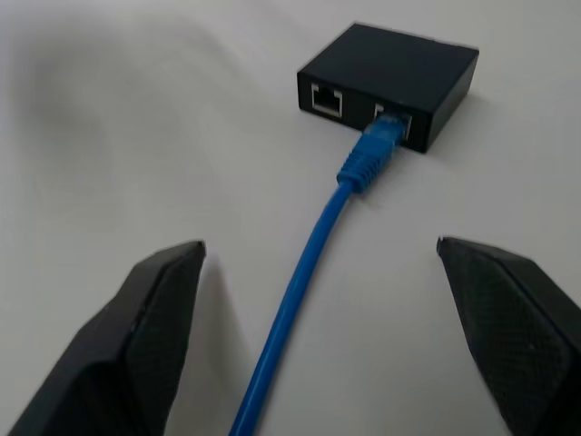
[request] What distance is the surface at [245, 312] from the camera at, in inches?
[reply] Approximately 4.1 inches
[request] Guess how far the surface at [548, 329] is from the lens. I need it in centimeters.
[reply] Approximately 6.0 centimeters
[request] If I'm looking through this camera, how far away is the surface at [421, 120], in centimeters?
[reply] Approximately 13.0 centimeters
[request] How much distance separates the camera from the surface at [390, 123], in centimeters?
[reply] Approximately 13.3 centimeters
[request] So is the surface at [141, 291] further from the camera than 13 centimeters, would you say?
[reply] No
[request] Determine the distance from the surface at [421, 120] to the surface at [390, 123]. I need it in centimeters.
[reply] Approximately 1.1 centimeters
